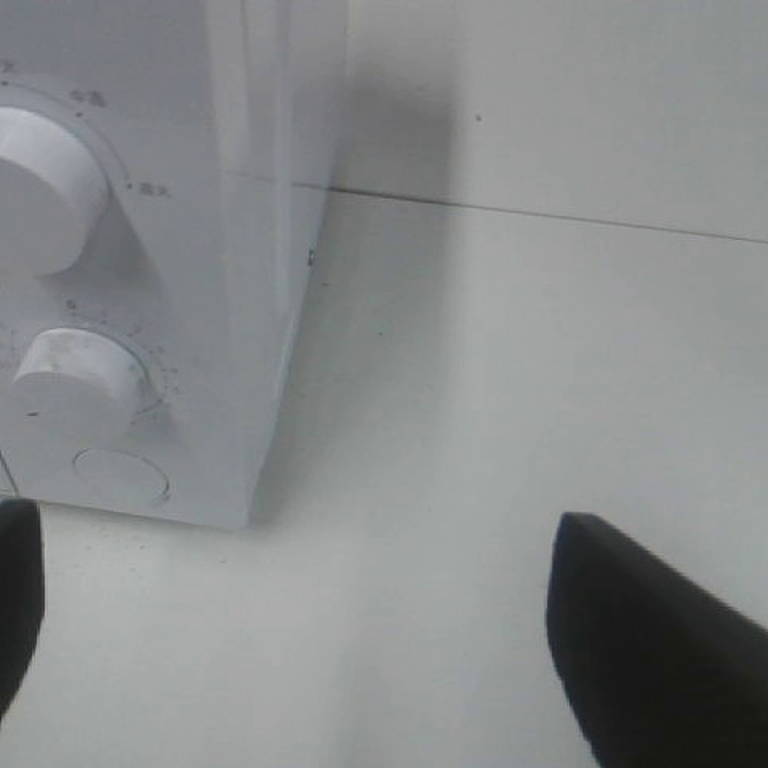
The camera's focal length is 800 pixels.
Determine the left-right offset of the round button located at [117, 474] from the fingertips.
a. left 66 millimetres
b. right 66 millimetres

a

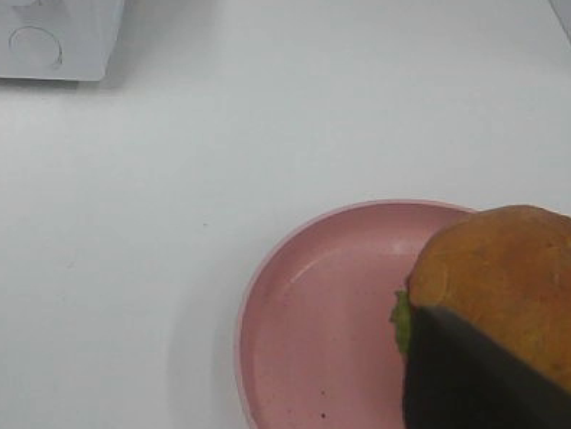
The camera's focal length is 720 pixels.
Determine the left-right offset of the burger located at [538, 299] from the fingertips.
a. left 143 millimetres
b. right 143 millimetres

b

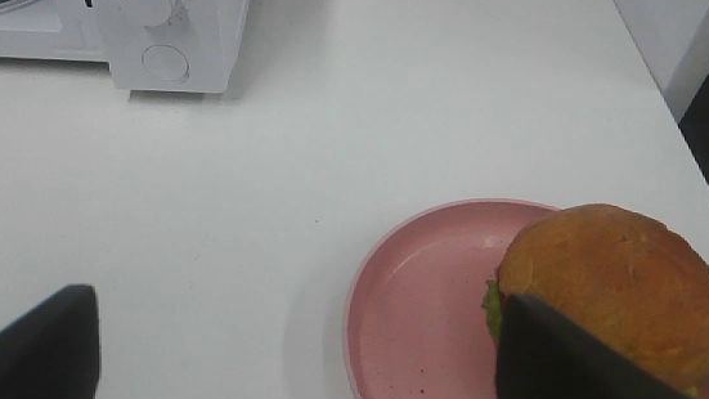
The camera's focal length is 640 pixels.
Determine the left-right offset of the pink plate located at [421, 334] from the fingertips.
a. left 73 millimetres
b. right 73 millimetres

b

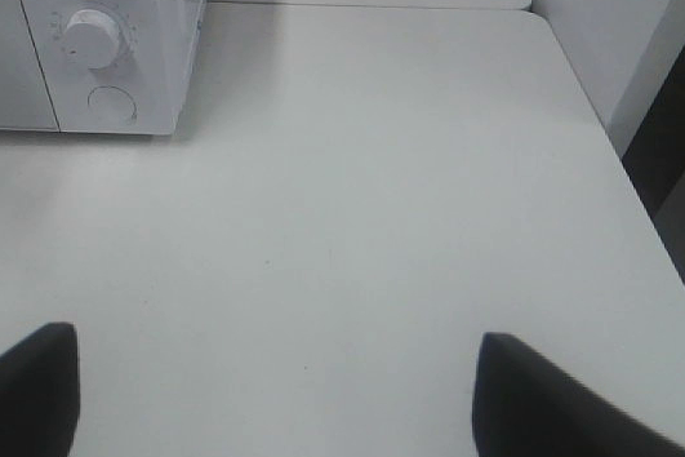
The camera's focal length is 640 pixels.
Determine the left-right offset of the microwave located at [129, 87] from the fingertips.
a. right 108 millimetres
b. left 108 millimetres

b

